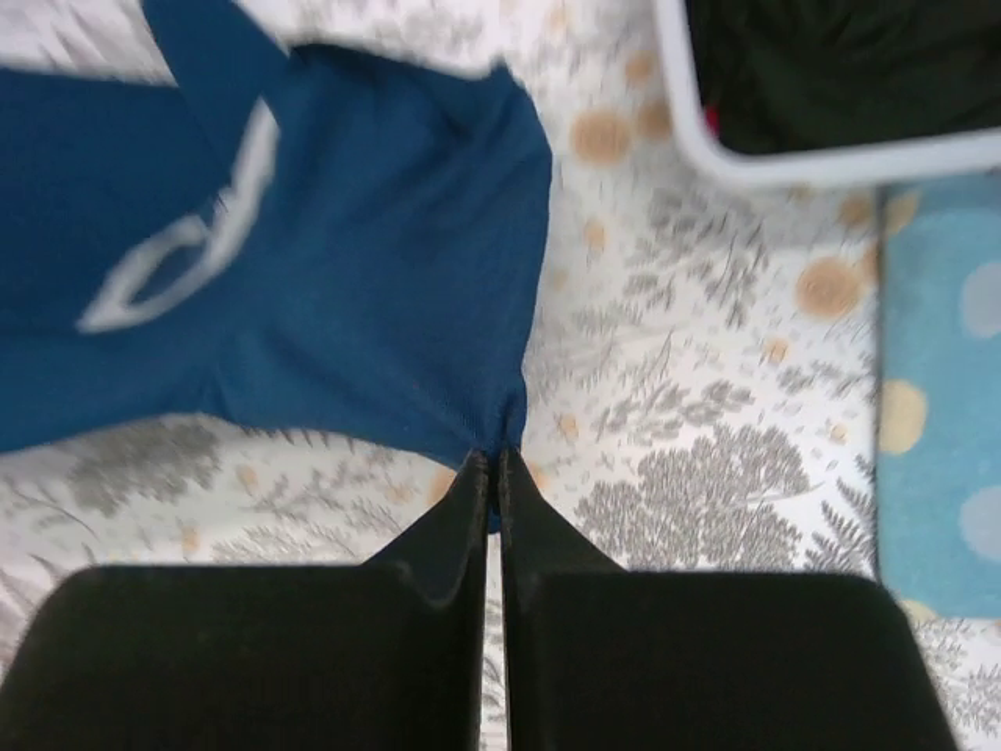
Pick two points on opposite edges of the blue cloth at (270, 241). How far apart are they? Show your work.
Physical span ≈ 25.9 cm
Edge pixels: (264, 426), (278, 47)
Span in pixels = sqrt((278 - 264)^2 + (426 - 47)^2) = 379 px
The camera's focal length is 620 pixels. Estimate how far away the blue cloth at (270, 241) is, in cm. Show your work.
Depth = focal length * physical span / span in pixels = 620 * 25.9 / 379 = 42.4 cm
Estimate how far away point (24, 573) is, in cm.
44.5
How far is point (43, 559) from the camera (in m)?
0.444
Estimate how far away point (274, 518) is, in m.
0.428
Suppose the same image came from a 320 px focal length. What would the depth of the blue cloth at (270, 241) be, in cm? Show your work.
Depth = focal length * physical span / span in pixels = 320 * 25.9 / 379 = 21.9 cm
